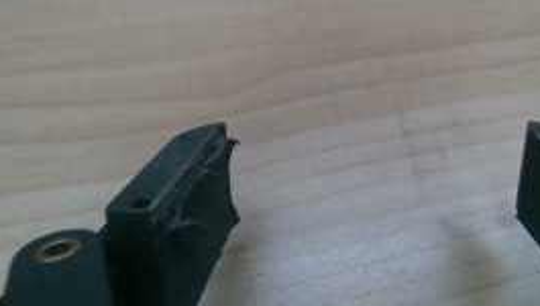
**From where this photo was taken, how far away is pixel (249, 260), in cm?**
11.3 cm

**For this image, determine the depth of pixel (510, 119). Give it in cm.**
12.5 cm

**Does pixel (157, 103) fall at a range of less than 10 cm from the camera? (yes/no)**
no

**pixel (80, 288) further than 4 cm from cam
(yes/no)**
yes

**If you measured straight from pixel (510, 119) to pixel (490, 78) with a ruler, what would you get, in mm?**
16 mm

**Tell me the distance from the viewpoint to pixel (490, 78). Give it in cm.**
13.2 cm

